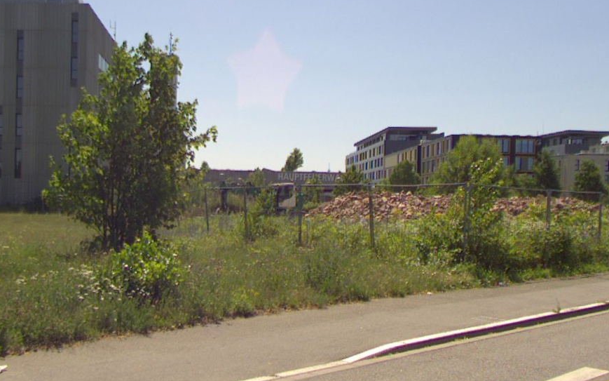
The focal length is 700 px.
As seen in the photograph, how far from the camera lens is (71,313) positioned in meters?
7.57

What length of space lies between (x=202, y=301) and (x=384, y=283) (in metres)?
4.08

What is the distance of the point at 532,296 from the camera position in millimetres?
12470

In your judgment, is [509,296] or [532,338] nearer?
[532,338]

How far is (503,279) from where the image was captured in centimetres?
1464

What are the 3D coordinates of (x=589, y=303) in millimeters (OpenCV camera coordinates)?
(4528, 1765, 11919)

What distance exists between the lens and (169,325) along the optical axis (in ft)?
26.9

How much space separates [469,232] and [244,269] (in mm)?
4937

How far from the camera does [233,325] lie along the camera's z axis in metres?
8.54

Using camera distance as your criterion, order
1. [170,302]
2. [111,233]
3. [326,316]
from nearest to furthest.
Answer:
[170,302]
[326,316]
[111,233]

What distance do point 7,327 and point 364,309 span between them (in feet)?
17.0

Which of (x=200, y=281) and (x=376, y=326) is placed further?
(x=200, y=281)

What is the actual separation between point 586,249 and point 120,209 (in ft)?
39.7

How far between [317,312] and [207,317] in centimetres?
169

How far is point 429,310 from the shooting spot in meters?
10.3

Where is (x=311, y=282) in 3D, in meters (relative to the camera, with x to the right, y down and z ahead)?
(0.08, 1.39, 11.03)

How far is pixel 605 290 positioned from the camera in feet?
45.1

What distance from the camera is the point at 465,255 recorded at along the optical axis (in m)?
15.0

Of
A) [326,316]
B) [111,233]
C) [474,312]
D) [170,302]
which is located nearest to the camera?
[170,302]

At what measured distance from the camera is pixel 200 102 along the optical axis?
55.7 feet

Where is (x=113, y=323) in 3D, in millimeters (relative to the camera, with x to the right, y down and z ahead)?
(-2207, 1470, 7779)

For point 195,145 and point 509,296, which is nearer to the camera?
point 509,296

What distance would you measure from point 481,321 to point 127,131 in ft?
35.8
